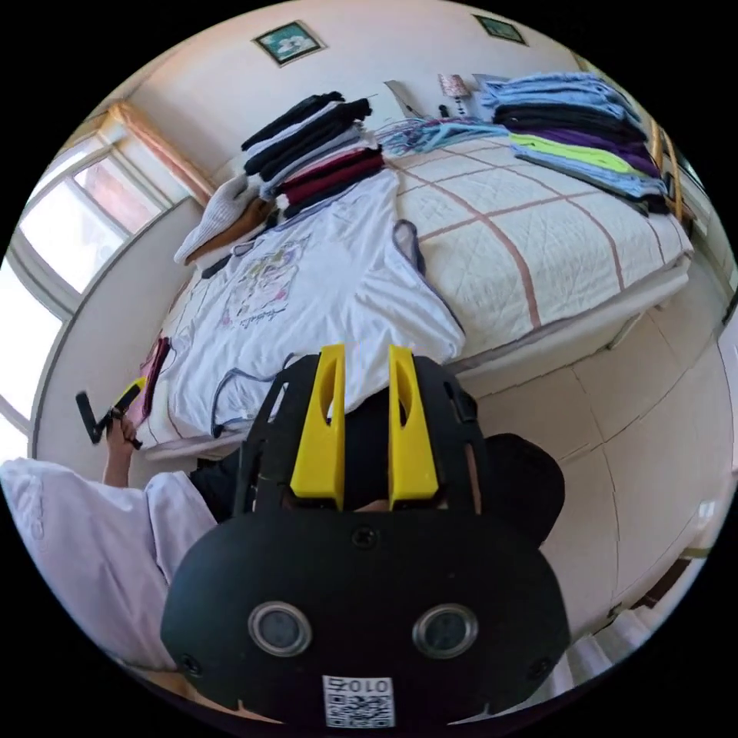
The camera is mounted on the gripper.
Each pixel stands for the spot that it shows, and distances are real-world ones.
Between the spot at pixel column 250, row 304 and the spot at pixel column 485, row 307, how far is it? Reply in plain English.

Roughly 14.4 inches.

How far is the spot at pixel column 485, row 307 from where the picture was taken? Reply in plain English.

I'd say 8.4 inches.

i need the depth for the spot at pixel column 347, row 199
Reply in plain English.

It's about 15.6 inches away.

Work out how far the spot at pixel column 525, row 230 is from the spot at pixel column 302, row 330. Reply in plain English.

12.4 inches or so.

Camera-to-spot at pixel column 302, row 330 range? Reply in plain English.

Approximately 10.2 inches.

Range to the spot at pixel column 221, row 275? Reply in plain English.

I'd estimate 22.3 inches.

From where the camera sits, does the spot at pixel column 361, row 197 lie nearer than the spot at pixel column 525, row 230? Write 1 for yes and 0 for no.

0

